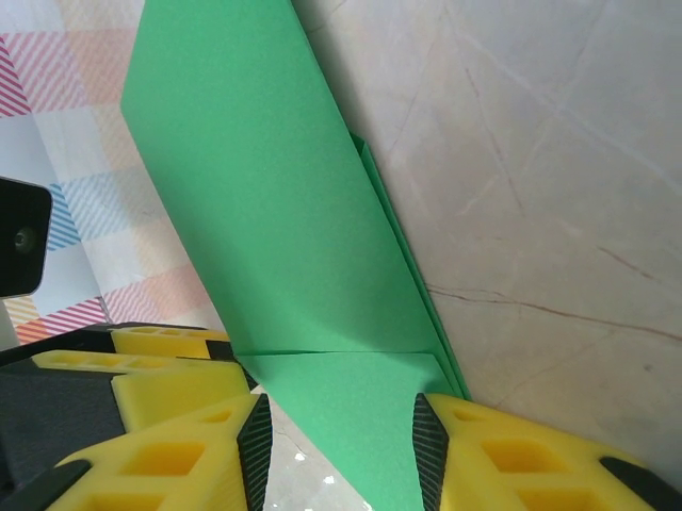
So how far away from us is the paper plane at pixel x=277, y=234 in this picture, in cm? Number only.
11.4
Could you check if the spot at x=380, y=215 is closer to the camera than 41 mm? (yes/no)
No.
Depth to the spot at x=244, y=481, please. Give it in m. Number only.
0.072
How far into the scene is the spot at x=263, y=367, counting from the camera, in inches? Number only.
5.7
